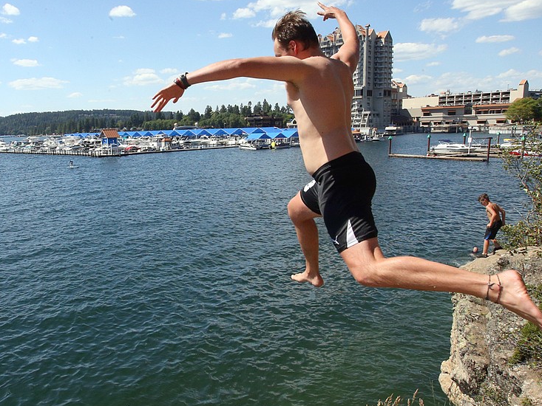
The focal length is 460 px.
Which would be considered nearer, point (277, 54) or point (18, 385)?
point (277, 54)

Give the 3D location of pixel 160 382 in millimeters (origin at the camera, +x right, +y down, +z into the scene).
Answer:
(-3281, 5352, 13228)

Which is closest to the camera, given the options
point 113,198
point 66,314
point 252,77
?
point 252,77

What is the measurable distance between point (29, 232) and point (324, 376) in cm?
2590

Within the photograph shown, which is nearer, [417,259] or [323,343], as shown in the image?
[417,259]

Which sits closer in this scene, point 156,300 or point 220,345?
point 220,345

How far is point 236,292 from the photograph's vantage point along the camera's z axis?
19594mm

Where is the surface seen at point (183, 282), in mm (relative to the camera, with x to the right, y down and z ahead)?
(-4072, 3699, 20925)

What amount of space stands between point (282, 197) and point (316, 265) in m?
38.0

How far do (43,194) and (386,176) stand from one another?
39.8 m

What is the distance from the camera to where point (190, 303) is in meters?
18.6

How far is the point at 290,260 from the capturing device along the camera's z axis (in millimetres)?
23624

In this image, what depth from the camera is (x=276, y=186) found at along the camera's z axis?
168 feet

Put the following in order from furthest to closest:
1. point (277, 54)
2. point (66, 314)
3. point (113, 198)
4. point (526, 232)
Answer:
point (113, 198), point (66, 314), point (526, 232), point (277, 54)

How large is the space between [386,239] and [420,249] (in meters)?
2.63

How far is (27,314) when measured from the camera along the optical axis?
57.6 feet

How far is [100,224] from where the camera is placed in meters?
33.5

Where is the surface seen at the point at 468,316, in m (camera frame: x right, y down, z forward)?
(5.17, 3.00, 12.30)

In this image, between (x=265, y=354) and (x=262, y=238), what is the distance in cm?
1398

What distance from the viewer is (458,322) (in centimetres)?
1276

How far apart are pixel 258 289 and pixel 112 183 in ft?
142

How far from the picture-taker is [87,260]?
24386mm

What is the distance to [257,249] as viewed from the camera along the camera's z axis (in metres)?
25.8
